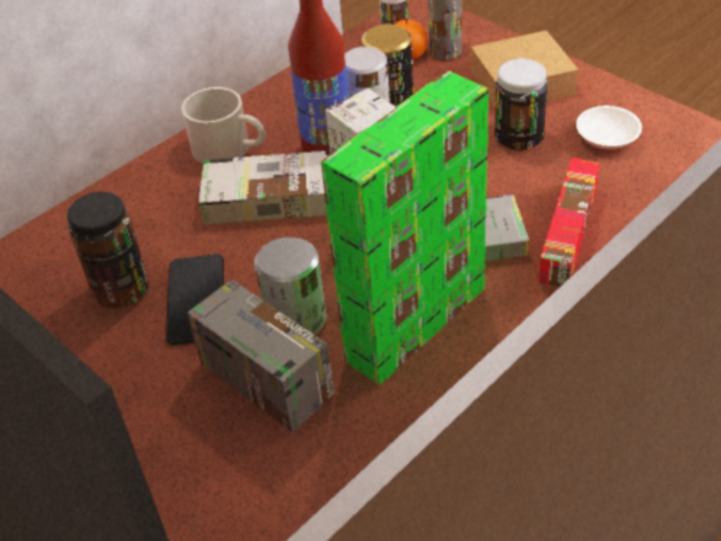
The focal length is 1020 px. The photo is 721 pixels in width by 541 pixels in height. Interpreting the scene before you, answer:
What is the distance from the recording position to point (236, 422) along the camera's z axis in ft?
3.812

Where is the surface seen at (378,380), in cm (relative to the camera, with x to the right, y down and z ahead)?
(2.1, 12.6, 117.8)

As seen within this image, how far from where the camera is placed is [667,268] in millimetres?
949

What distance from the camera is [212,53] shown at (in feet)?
6.004

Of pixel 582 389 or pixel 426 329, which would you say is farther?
pixel 426 329

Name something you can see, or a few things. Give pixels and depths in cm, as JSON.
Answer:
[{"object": "phone", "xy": [189, 291], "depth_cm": 130.0}, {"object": "can", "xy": [292, 281], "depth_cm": 116.3}, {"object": "jar", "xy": [108, 249], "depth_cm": 122.3}, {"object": "box", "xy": [262, 188], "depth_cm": 138.1}]

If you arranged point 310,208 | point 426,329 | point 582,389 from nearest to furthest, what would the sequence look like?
point 582,389 < point 426,329 < point 310,208

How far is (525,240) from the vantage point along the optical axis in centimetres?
129.5

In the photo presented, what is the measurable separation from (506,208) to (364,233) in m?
0.379

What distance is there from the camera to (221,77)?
6.152ft

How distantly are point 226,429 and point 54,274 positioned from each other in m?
0.361

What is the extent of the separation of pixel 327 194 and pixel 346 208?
0.026 metres

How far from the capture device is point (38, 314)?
1.301 m

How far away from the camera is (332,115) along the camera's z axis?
1216 millimetres

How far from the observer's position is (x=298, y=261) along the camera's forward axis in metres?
1.179

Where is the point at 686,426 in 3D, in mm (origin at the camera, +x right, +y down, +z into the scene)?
(419, 201, 1303)

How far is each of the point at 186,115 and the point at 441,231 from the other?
1.627 feet

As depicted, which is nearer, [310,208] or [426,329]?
[426,329]
